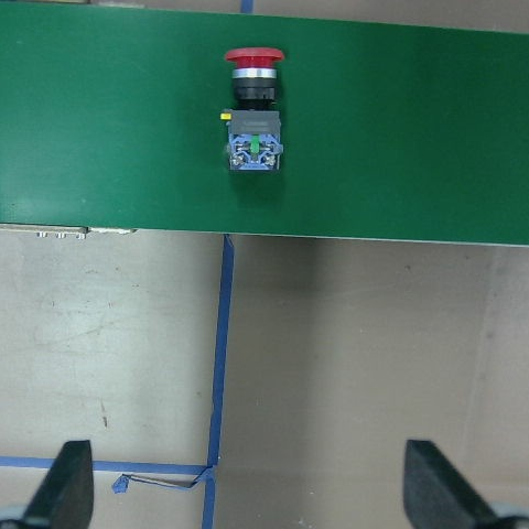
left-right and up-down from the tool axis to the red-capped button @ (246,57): Right 0.008 m and up 0.177 m.
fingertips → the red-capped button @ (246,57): 0.273 m.
